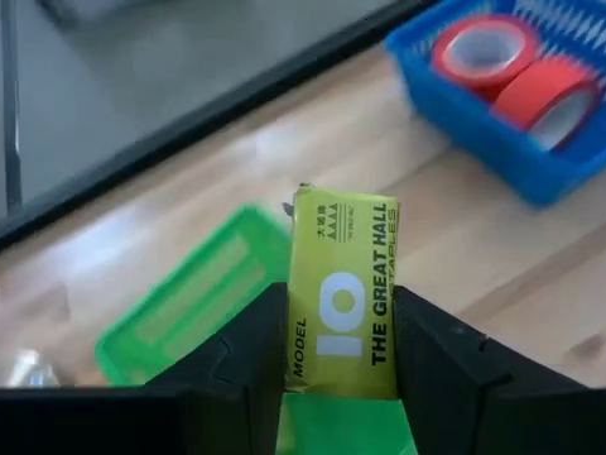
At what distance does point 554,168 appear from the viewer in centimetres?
20.5

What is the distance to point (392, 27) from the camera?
1.202ft

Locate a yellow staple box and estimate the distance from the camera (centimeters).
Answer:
(344,297), 9.8 centimeters

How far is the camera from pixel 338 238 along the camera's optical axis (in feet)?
0.342

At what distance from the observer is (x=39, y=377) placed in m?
0.251

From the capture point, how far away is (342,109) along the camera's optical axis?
34.1cm

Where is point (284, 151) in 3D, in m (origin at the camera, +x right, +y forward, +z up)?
(-0.015, 0.330, 0.061)

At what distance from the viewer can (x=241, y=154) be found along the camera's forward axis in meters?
0.338

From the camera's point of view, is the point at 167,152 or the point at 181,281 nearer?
the point at 181,281

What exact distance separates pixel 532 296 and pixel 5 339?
1.167 ft

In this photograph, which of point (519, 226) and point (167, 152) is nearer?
point (519, 226)

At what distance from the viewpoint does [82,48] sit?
1962 millimetres

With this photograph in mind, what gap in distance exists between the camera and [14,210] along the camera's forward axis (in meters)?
0.345

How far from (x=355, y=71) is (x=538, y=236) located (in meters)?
0.207

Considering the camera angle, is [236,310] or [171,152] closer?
[236,310]

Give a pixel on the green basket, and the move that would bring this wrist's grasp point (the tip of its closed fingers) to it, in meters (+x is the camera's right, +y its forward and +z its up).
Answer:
(202, 297), offset (-0.068, 0.128, -0.021)

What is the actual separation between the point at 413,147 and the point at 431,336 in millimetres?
248

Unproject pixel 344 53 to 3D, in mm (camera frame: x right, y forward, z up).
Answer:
(36, 364, 154)

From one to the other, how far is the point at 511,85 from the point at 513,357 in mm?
215
